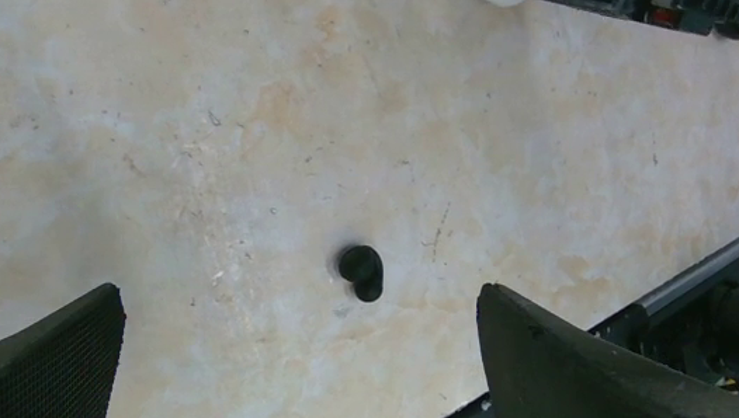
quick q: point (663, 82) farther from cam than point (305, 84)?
yes
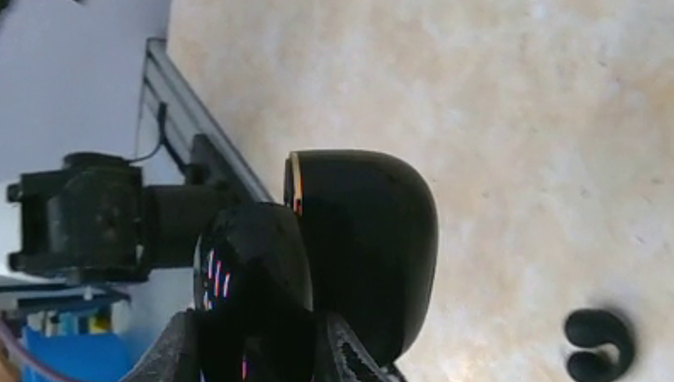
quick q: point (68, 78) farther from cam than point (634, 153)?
yes
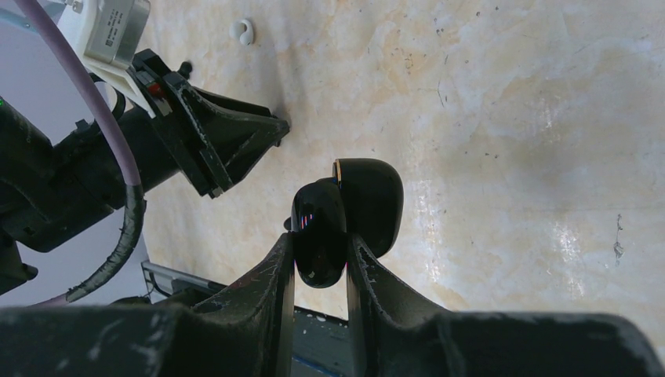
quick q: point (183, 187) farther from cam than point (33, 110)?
no
